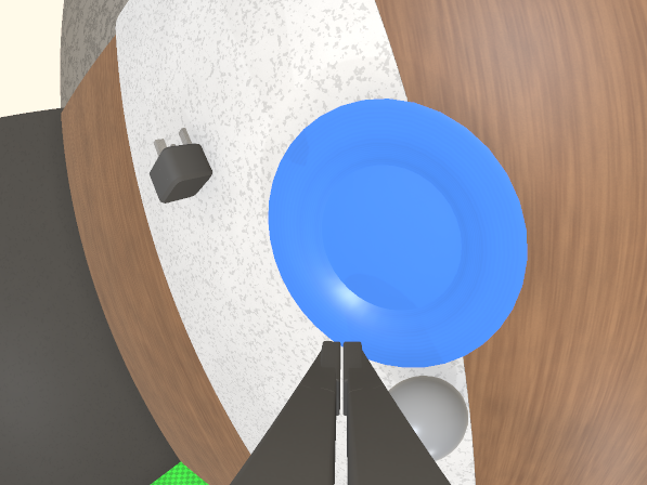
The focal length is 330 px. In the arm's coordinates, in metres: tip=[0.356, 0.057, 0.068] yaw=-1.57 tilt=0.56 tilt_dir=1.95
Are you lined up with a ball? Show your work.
Ball: at (432, 413)
Where the gripper would land: (398, 294)
Error right in the picture ≈ 0.037 m
Error up in the picture ≈ -0.042 m
Picture right, in the arm's axes = (cos(yaw), sin(yaw)) = (cos(-1.57), sin(-1.57)) = (0.001, -1.000)
Picture up, in the arm's axes = (-sin(yaw), cos(yaw)) = (1.000, 0.001)
Move = error right × picture right + error up × picture up = 0.037 × (0.001, -1.000) + (-0.042) × (1.000, 0.001) = (-0.042, -0.037) m
Target = tip + move = (0.356, 0.057) + (-0.042, -0.037) = (0.314, 0.020) m
Length of the move = √((-0.042)² + (-0.037)²) = 0.056 m
Lined up (within 0.02 m)? 0.056 ≥ 0.02, so no
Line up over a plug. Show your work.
Plug: at (179, 169)
Where the gripper would land: (398, 294)
Error right in the picture ≈ -0.151 m
Error up in the picture ≈ 0.060 m
Picture right, in the arm's axes = (cos(yaw), sin(yaw)) = (cos(-1.57), sin(-1.57)) = (0.001, -1.000)
Picture up, in the arm's axes = (-sin(yaw), cos(yaw)) = (1.000, 0.001)
Move = error right × picture right + error up × picture up = -0.151 × (0.001, -1.000) + 0.060 × (1.000, 0.001) = (0.060, 0.151) m
Target = tip + move = (0.356, 0.057) + (0.060, 0.151) = (0.416, 0.208) m
Length of the move = √(0.060² + 0.151²) = 0.162 m
Lined up to begin with (within 0.02 m)? 0.162 ≥ 0.02, so no
